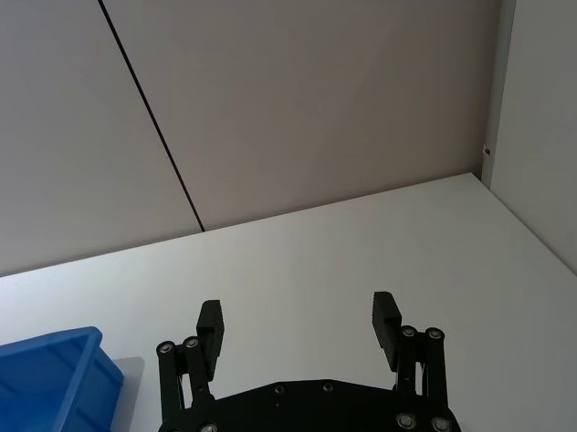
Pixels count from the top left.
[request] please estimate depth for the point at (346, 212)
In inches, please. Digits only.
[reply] 20.7
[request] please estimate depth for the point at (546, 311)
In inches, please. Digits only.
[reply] 13.5
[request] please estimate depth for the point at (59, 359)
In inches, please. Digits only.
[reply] 14.0
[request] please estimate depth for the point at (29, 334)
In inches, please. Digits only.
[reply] 18.3
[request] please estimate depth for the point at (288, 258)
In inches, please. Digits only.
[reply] 18.7
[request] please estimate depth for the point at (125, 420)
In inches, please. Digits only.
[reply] 13.5
